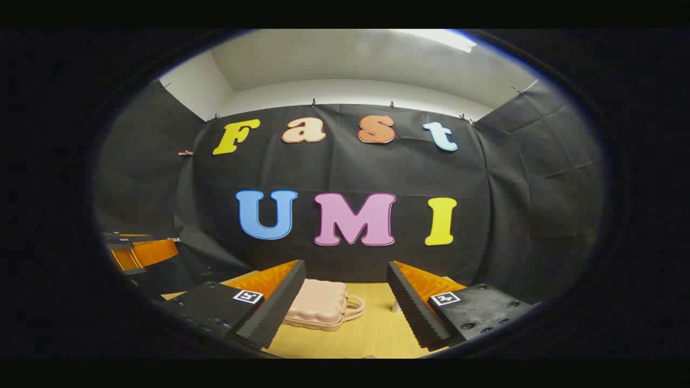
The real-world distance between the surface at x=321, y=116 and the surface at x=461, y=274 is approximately one hundred thirty-one centimetres.
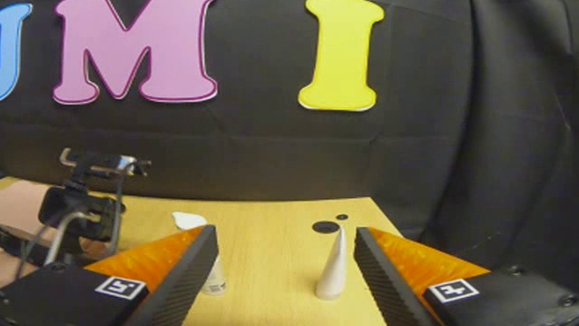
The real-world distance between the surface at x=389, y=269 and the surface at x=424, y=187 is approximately sixty-six centimetres.
